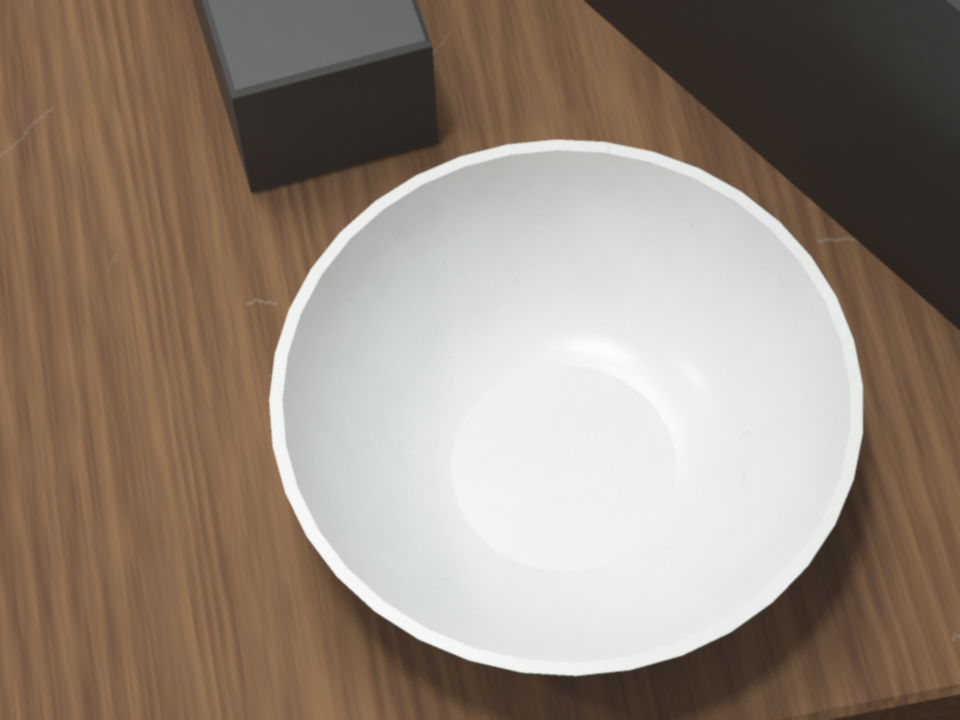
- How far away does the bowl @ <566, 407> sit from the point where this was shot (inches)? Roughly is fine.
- About 25 in
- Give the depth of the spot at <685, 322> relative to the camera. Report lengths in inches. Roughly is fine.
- About 25 in
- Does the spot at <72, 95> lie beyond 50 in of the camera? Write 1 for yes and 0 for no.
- 0
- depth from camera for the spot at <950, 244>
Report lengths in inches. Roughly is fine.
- About 24 in
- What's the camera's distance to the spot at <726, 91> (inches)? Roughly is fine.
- About 26 in
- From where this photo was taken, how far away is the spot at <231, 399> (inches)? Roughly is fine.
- About 25 in
